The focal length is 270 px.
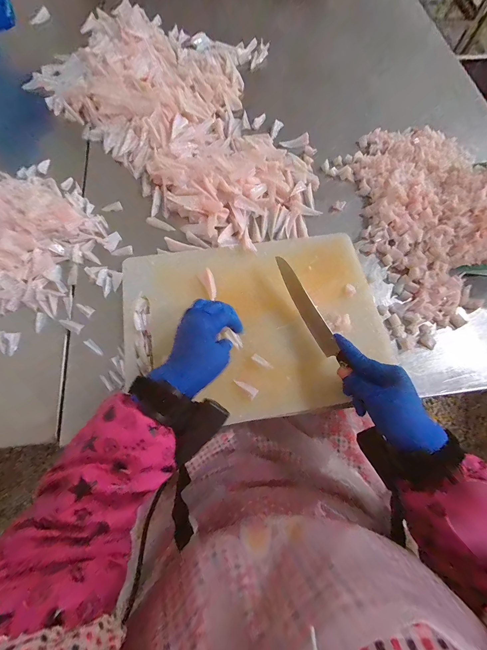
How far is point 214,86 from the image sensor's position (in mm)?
573

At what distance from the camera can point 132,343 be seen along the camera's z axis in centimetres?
38.1

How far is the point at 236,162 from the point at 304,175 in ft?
0.42

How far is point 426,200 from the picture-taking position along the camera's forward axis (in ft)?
1.54

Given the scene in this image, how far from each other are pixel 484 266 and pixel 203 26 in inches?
44.15

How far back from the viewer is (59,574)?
191mm

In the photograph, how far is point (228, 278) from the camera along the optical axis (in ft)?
1.38

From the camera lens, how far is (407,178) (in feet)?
1.58

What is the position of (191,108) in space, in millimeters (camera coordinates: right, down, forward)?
(-103, -433, 532)

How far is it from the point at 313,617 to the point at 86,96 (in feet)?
2.63

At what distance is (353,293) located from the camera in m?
0.41

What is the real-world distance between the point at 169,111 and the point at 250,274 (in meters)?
0.38

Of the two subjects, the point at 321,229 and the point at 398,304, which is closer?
the point at 398,304

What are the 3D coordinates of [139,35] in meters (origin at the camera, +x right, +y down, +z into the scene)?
(-0.233, -0.649, 0.598)

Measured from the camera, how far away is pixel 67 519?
0.21m

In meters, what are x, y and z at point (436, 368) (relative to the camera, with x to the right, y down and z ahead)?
(0.285, 0.064, 0.393)

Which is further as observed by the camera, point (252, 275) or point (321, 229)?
point (321, 229)

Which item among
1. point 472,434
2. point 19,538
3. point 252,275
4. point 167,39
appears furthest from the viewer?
point 472,434

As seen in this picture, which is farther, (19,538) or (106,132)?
(106,132)

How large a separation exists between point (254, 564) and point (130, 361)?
0.893ft

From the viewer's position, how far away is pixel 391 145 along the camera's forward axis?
536 millimetres

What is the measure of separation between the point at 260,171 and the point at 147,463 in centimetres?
48.5

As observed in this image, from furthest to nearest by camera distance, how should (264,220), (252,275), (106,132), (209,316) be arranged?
1. (106,132)
2. (264,220)
3. (252,275)
4. (209,316)
